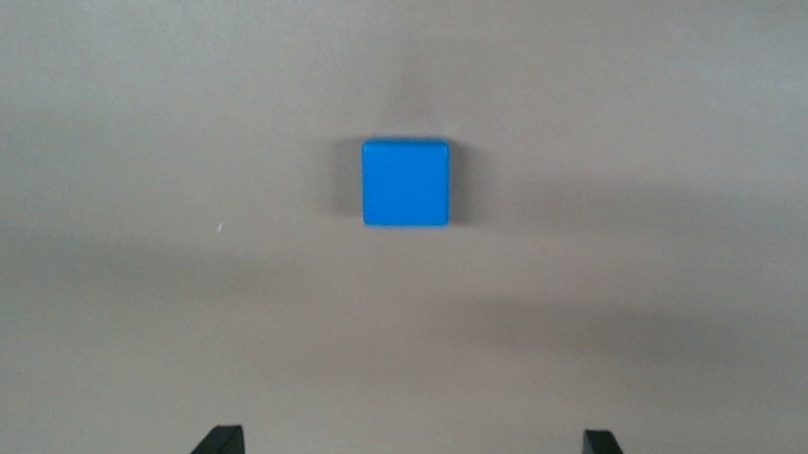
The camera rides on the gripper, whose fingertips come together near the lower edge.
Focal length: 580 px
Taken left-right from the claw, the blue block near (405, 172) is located 2 centimetres to the left.
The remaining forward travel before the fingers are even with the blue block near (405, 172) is 18 centimetres.
